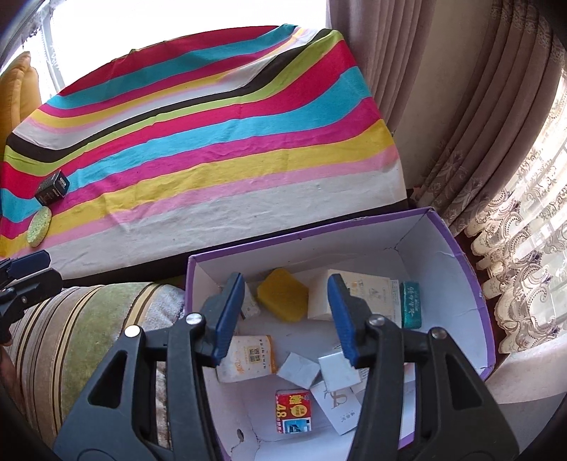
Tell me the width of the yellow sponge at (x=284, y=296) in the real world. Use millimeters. Approximately 67 mm.
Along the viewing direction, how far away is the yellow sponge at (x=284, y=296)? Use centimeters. Approximately 25.8 cm.
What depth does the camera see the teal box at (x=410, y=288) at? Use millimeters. Approximately 264 mm.
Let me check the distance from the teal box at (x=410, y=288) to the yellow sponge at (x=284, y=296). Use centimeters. Approximately 17.9 cm.
